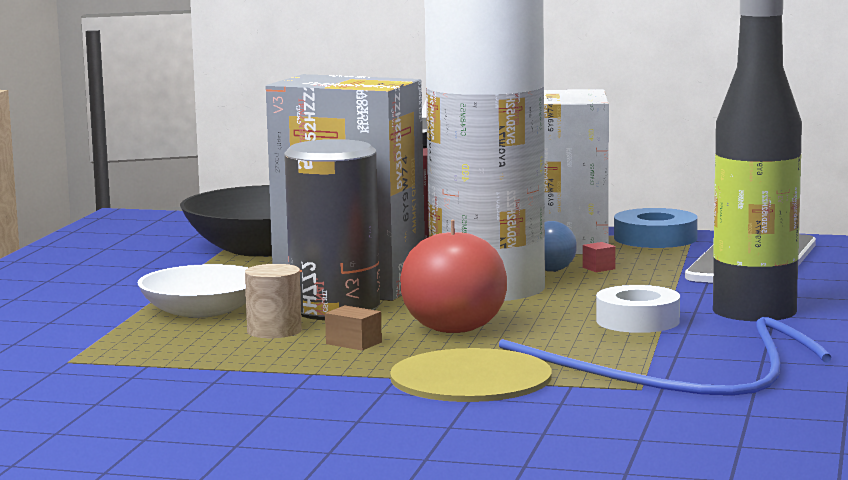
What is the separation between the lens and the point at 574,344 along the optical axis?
4.098 ft

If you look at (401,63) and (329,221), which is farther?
(401,63)

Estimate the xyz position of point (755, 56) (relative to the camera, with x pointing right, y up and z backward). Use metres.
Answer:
(0.230, 0.127, -1.273)

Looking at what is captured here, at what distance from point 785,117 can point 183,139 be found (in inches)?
96.81

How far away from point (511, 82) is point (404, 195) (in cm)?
12.0

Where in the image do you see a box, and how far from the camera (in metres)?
(577, 162), 1.485 metres

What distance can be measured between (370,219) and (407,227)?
2.86 inches

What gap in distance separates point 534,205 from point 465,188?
0.183 feet

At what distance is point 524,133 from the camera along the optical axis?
134.4 cm

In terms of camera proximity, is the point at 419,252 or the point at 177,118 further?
the point at 177,118

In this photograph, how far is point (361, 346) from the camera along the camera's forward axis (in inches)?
48.97

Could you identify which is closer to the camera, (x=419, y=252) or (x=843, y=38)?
(x=419, y=252)

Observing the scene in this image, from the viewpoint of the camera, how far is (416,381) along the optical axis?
116.1cm

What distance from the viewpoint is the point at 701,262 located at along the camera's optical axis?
1.438 metres

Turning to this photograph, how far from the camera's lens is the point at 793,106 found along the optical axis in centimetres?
128.1

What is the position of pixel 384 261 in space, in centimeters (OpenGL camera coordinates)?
(-2.9, -1.6, -136.4)

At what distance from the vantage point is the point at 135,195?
5280 millimetres

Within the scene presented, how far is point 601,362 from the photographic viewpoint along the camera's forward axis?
1207 mm
